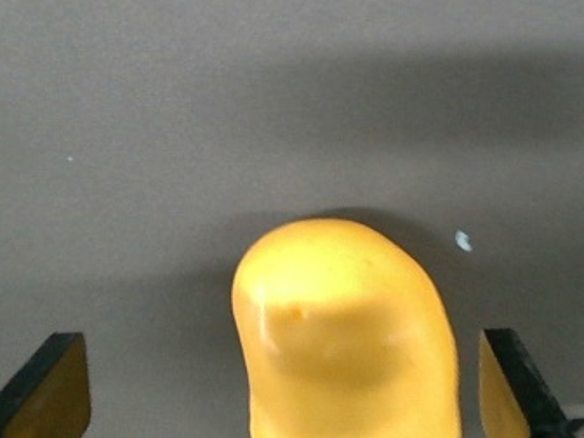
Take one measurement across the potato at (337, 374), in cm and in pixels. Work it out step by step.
True size ≈ 5.9 cm
Endpoints: (249, 387), (458, 357)
Apparent size = √((458 − 249)² + (387 − 357)²) = 211 px
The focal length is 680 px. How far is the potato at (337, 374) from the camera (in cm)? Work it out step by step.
Depth = focal length × true size / apparent size = 680 × 5.9 / 211 = 19.0 cm
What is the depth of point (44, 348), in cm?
14.0
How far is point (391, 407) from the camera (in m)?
0.179
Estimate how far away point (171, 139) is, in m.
0.213
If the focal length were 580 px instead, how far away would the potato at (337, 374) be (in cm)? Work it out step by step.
Depth = focal length × true size / apparent size = 580 × 5.9 / 211 = 16.2 cm
